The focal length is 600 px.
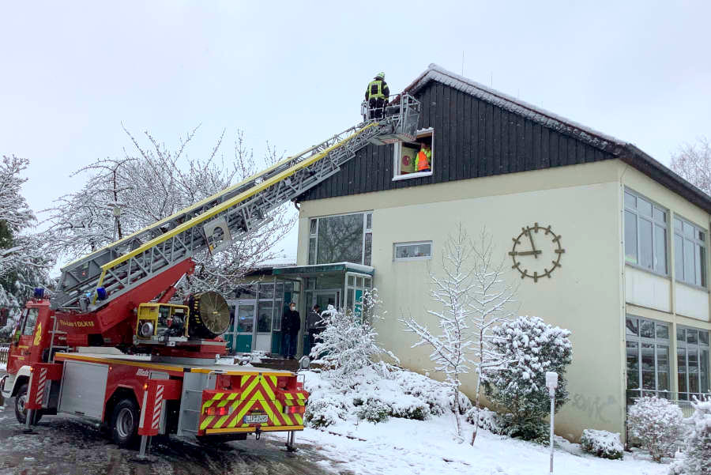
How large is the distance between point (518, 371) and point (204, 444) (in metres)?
6.56

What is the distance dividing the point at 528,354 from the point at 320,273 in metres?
7.53

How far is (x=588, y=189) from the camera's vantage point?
1483 cm

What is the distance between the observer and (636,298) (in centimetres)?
1491

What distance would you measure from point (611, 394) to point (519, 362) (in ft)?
8.09

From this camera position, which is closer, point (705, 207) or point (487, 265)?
point (487, 265)

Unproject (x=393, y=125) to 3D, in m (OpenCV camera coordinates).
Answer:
(1.05, -3.15, 16.95)

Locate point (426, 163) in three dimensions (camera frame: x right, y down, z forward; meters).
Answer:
(2.14, -2.22, 18.28)

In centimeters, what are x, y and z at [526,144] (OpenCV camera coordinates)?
(455, -248, 1608)

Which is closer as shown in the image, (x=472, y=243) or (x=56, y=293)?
(x=56, y=293)

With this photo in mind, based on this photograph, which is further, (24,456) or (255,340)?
(255,340)

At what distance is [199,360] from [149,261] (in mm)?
1923

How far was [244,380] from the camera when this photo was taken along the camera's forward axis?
9359 mm

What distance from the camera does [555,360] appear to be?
42.5 feet

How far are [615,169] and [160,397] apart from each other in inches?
447

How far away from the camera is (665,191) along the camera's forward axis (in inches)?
675

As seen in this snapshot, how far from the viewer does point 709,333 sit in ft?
63.1

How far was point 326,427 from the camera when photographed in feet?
42.0

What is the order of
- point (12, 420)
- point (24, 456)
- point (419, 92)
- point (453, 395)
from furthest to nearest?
point (419, 92) → point (453, 395) → point (12, 420) → point (24, 456)

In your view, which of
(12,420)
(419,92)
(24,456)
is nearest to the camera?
(24,456)

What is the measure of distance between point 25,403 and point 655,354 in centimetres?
1455

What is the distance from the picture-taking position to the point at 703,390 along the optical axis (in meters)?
18.4

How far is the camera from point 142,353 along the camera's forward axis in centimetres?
1065
